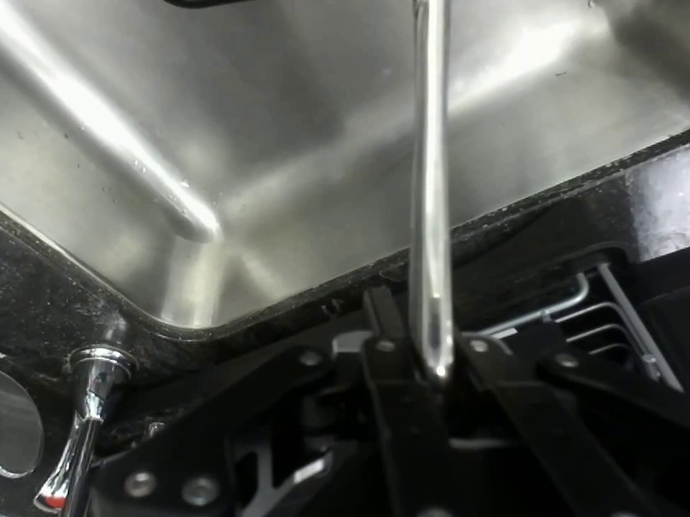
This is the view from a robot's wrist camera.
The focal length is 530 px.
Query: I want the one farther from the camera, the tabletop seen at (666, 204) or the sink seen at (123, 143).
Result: The sink.
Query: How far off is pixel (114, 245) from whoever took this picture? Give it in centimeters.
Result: 38.8 centimeters.
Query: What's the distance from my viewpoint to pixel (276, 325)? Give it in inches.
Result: 15.4 inches.
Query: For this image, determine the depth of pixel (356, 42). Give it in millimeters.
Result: 379 millimeters.
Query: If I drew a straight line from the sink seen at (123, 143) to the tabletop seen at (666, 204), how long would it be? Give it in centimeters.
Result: 37.6 centimeters.
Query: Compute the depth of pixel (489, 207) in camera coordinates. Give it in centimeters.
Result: 34.6 centimeters.
